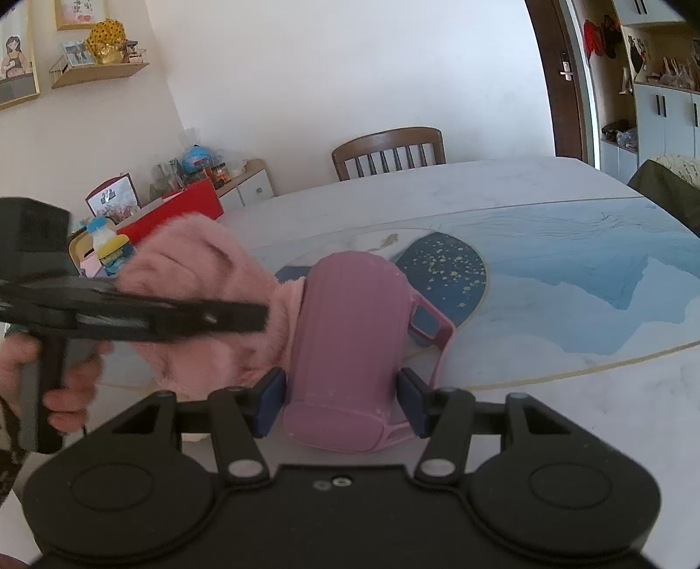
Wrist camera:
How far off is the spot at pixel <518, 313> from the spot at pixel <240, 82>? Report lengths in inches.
57.1 inches.
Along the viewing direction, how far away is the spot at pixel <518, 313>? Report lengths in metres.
0.225 metres.
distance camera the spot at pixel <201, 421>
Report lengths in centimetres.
8.6 centimetres.
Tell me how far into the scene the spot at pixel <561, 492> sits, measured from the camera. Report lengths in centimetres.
4.2 centimetres.
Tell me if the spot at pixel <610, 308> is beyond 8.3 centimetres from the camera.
Yes.
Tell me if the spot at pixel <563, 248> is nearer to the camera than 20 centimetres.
No.
